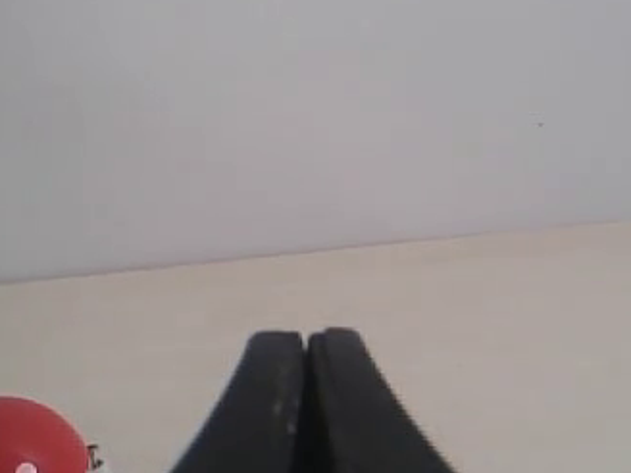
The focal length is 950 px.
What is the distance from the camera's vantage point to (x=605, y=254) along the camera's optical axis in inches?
25.34

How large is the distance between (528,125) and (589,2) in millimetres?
93

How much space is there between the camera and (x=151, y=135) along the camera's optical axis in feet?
2.190

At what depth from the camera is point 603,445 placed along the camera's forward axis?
470mm

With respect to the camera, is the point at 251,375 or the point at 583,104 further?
the point at 583,104

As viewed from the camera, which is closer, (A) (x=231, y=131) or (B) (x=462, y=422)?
(B) (x=462, y=422)

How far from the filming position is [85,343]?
0.620 metres

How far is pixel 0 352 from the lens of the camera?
0.624m

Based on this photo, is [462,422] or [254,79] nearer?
[462,422]

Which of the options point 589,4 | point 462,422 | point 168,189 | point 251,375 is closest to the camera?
point 251,375

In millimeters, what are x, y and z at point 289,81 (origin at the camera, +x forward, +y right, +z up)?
(647, -18, 107)

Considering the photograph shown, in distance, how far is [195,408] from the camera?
1.763ft

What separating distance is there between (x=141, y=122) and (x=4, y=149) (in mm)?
102

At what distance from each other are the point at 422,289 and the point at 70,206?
0.865 feet

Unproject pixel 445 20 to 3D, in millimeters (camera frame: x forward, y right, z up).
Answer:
(626, 87, 145)

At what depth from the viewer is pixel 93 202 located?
69.2 cm

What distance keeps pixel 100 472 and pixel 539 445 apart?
0.685 feet

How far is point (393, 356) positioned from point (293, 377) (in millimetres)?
464

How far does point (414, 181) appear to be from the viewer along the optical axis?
2.229 ft

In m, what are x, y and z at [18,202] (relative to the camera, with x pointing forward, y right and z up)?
(0.694, -0.218, 0.025)

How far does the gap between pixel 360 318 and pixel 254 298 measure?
81 mm

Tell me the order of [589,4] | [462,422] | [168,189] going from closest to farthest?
[462,422], [589,4], [168,189]

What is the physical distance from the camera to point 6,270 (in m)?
0.718
